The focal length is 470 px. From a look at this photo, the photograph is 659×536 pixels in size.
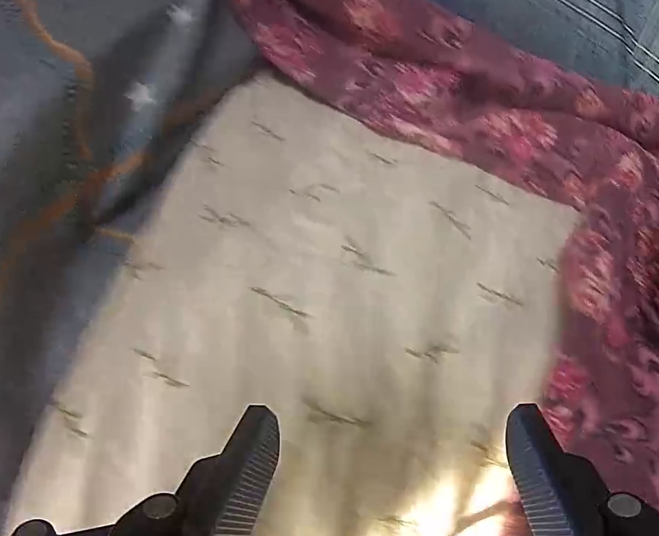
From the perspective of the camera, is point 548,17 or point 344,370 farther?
point 548,17

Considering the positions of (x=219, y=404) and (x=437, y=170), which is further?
(x=437, y=170)

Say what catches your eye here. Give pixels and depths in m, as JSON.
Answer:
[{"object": "cream leaf-print cloth", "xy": [340, 297], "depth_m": 0.201}]

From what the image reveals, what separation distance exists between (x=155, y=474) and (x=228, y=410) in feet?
0.12

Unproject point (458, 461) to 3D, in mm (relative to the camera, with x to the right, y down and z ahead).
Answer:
(49, 75, 167)

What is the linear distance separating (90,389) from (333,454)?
0.10 meters

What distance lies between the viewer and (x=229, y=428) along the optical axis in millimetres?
161

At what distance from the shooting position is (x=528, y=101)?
280 mm

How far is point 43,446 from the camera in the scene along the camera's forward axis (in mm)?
141

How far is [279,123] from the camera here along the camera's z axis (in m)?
0.26

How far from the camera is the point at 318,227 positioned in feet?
0.73

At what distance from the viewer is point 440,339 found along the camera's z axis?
19.8 cm

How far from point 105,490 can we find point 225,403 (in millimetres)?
56

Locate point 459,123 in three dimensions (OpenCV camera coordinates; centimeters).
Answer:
(7.9, -9.1, 27.7)

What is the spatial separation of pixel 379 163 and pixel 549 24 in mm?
215

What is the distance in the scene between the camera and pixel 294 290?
0.20m

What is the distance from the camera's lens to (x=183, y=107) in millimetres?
235

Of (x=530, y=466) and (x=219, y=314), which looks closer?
(x=530, y=466)
